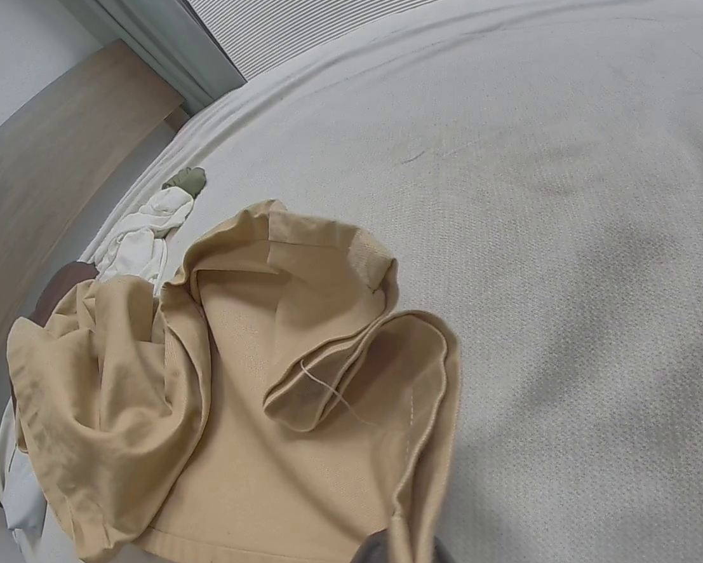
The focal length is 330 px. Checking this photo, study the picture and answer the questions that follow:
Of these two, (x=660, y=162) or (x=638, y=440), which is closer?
(x=638, y=440)

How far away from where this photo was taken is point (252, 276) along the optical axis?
0.175 metres

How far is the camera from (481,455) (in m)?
0.100

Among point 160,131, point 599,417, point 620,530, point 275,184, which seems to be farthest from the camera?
point 160,131

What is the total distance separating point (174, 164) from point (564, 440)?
2.969 ft

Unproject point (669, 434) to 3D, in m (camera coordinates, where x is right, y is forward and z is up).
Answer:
(0.104, 0.069, -0.044)

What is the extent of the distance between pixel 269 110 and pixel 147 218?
0.966 ft

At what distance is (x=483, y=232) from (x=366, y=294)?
0.090 meters

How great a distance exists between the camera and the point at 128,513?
128 millimetres

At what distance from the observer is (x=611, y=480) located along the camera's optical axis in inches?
2.83

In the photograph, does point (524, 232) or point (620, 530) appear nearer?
point (620, 530)

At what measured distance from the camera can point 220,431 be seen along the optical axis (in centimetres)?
15.0

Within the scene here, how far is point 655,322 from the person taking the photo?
0.093m

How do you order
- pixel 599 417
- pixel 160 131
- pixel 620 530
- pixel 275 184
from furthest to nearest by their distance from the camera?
pixel 160 131, pixel 275 184, pixel 599 417, pixel 620 530

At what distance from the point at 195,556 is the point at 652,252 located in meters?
0.251

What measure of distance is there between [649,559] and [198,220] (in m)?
0.492

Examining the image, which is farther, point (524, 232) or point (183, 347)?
point (183, 347)

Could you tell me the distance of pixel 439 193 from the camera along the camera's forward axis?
20.5cm

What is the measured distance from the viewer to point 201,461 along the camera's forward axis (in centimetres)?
14.4

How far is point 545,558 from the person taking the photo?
0.223ft

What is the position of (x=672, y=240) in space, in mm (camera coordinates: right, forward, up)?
(139, 108, 27)

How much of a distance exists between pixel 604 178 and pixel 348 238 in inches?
5.74

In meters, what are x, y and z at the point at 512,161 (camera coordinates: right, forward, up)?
(0.097, 0.192, 0.079)
